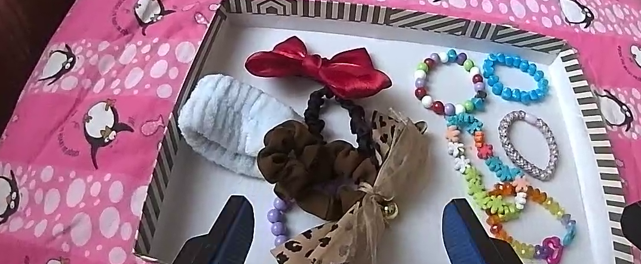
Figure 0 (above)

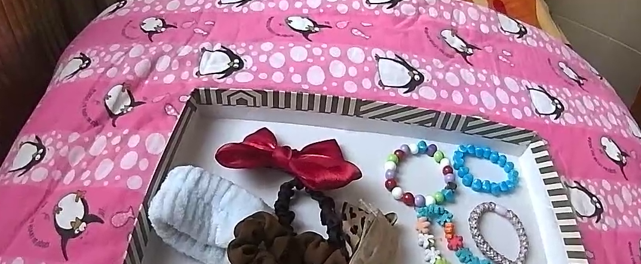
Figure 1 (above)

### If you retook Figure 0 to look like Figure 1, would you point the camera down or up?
up

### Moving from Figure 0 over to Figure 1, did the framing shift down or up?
up

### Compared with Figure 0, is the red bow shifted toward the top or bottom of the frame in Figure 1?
bottom

